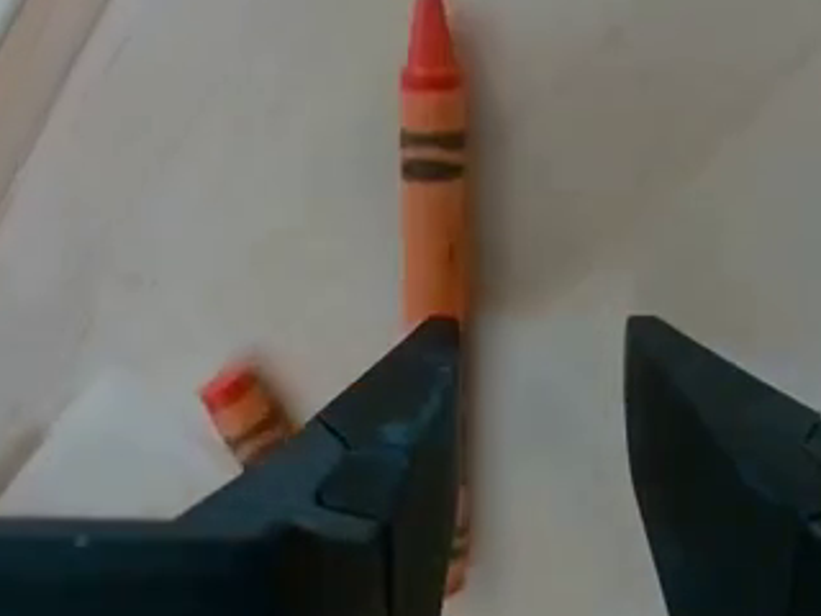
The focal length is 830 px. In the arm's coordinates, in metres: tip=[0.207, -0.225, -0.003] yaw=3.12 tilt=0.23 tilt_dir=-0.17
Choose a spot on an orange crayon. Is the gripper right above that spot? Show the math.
Orange crayon: pixel (429, 186)
Where the gripper would land: (562, 326)
Offset right in the image ≈ -0.017 m
Offset up in the image ≈ 0.022 m
Image right, in the arm's axes = (cos(yaw), sin(yaw)) = (cos(3.12), sin(3.12)) = (-1.000, 0.022)
Image up, in the arm's axes = (-sin(yaw), cos(yaw)) = (-0.022, -1.000)
Move = offset right × image right + offset up × image up = -0.017 × (-1.000, 0.022) + 0.022 × (-0.022, -1.000) = (0.017, -0.022) m
New position = tip + move = (0.207, -0.225) + (0.017, -0.022) = (0.224, -0.247) m
Length of the move = √(0.017² + (-0.022)²) = 0.028 m
Lined up (within 0.02 m)? 0.028 ≥ 0.02, so no
